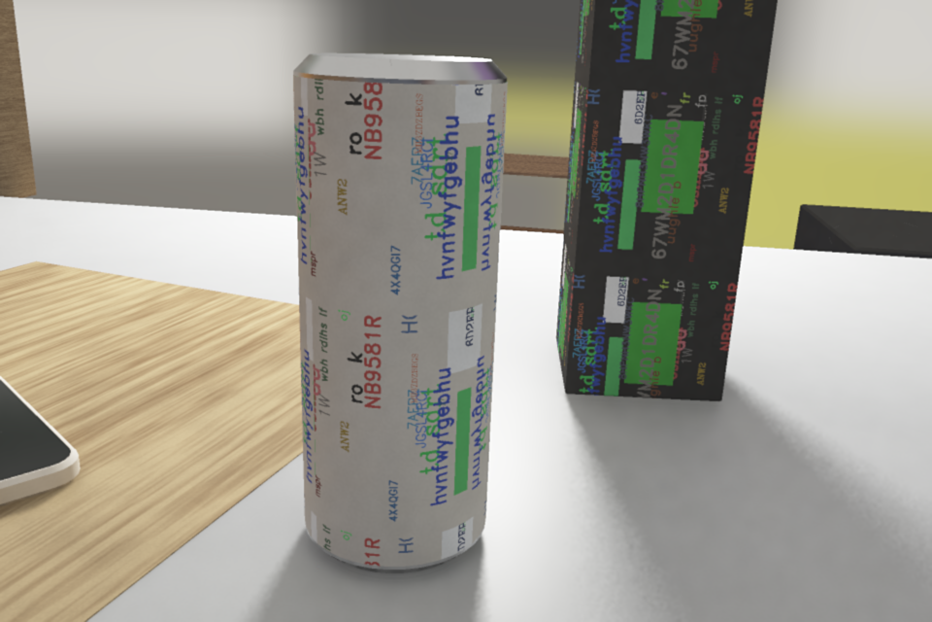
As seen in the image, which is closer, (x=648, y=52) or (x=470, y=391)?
(x=470, y=391)

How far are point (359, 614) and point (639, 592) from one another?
7.4 centimetres

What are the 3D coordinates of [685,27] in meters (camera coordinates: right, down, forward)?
(0.079, -0.102, 0.306)

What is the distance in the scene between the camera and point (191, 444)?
29.7 centimetres

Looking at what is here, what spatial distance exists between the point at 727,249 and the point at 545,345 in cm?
10.8

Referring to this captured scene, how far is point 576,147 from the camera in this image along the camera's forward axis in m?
0.35

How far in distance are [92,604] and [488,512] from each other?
0.11 metres

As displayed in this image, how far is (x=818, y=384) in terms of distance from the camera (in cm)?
37.2

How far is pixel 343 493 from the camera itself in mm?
222

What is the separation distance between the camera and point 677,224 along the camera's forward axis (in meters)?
0.33

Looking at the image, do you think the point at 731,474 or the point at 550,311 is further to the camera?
the point at 550,311

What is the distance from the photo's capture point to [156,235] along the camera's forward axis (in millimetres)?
590

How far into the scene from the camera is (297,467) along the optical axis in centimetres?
28.5

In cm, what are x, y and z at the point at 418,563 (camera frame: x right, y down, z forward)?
(-1.3, 6.7, 22.7)

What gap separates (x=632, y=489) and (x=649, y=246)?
3.93 inches

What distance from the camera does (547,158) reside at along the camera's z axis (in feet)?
6.96

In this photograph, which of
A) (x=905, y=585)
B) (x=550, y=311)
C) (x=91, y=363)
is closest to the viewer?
(x=905, y=585)
